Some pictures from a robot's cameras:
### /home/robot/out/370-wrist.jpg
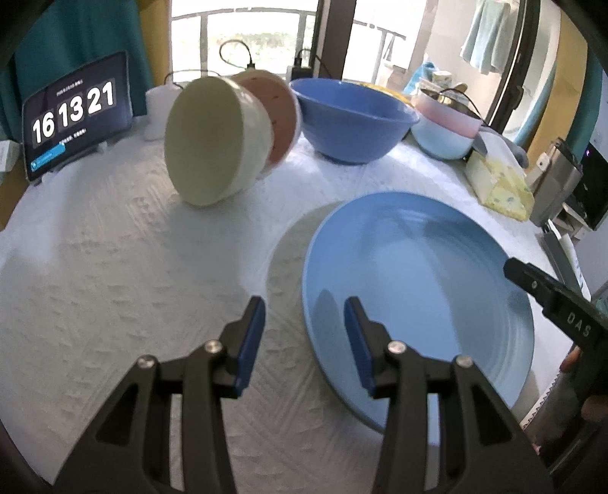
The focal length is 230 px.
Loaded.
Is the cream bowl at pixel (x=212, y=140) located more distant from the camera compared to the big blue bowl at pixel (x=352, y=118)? Nope.
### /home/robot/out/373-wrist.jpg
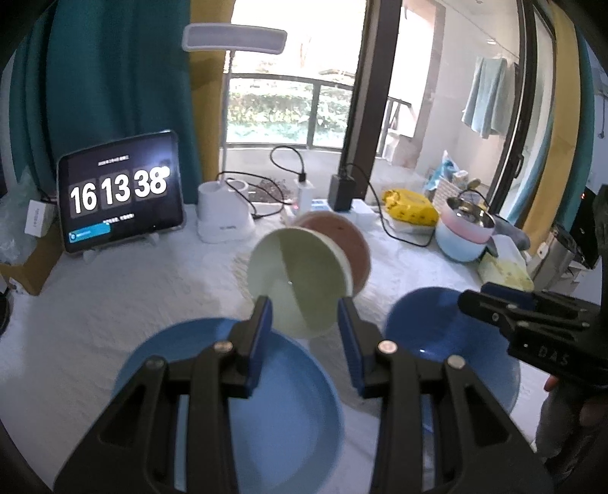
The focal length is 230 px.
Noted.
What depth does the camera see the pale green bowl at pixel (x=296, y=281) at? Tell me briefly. About 295 mm from the camera.
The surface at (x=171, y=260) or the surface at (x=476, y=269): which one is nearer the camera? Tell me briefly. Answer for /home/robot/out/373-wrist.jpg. The surface at (x=171, y=260) is nearer.
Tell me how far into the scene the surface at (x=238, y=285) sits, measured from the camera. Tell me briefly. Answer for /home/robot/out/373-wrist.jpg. 303 mm.
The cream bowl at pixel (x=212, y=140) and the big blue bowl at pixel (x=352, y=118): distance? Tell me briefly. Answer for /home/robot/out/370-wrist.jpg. Roughly 130 mm.
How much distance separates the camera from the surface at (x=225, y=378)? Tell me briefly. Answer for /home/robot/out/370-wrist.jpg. Estimated at 68 mm.
